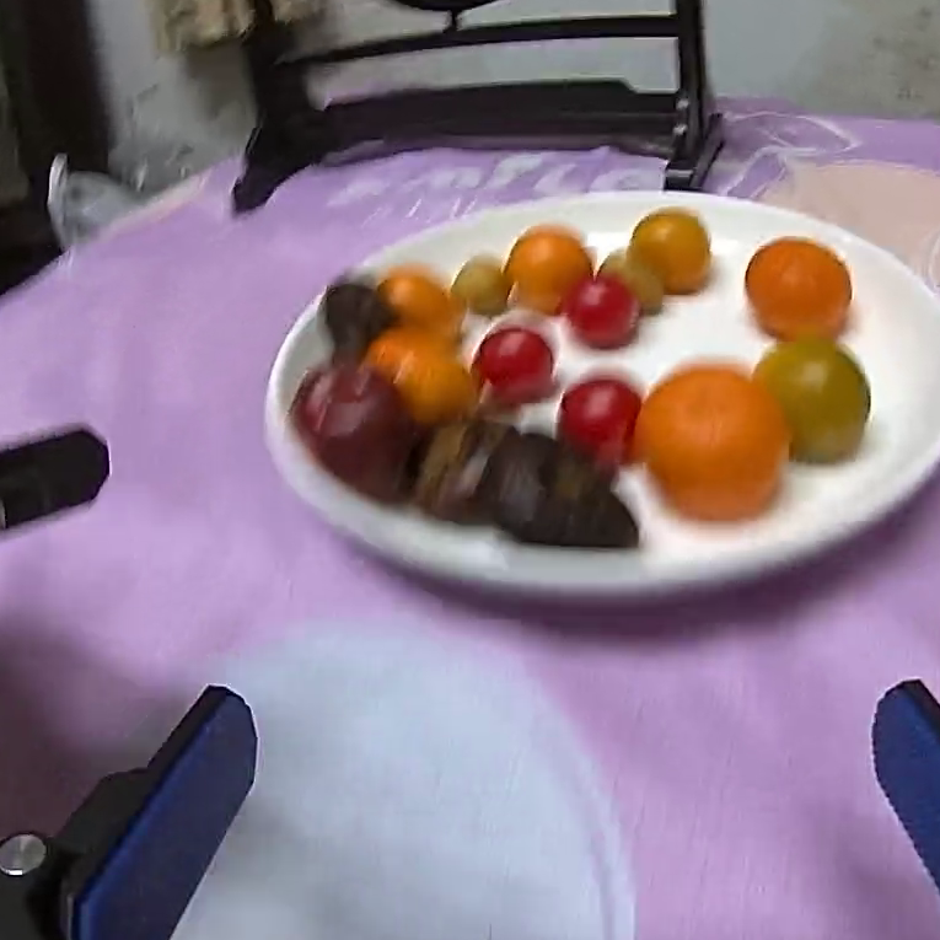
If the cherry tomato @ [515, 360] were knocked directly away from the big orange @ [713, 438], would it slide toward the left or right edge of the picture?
left
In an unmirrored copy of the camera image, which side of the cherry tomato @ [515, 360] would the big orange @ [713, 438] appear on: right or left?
right
